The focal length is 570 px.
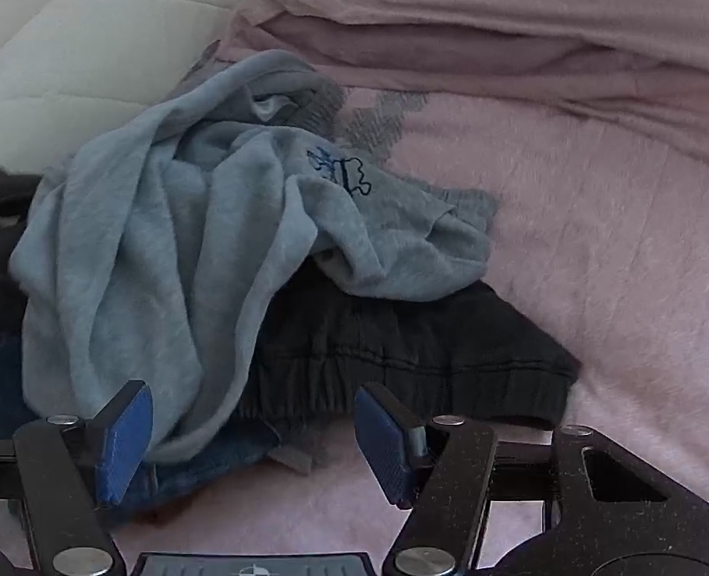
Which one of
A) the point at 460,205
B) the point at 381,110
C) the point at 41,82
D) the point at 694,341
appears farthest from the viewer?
the point at 41,82

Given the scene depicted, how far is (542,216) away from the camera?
0.462m

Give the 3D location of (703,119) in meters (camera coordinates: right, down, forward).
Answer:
(0.301, -0.132, 0.414)

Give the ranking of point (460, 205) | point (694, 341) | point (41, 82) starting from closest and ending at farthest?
point (694, 341) → point (460, 205) → point (41, 82)

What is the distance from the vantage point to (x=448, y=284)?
422mm

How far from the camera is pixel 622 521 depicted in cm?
6.6

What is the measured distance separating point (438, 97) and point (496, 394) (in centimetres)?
33.0

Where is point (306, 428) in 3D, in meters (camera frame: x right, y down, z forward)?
(-0.034, 0.106, 0.429)

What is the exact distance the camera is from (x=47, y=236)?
1.131ft

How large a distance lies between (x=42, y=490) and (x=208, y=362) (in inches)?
11.86

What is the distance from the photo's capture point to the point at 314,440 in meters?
0.423

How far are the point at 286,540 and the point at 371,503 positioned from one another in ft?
0.208

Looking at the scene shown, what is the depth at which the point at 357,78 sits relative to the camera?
0.629 meters

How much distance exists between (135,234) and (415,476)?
12.32 inches

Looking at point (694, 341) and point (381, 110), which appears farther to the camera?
point (381, 110)

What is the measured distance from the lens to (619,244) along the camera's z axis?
1.384 feet

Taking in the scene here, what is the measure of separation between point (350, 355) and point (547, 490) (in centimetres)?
31.0

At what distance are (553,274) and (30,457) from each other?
0.411m

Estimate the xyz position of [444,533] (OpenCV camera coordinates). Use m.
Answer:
(0.012, 0.030, 0.067)

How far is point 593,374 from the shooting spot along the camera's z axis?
1.252ft

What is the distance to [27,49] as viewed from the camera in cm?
68.0

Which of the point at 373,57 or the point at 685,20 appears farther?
the point at 373,57
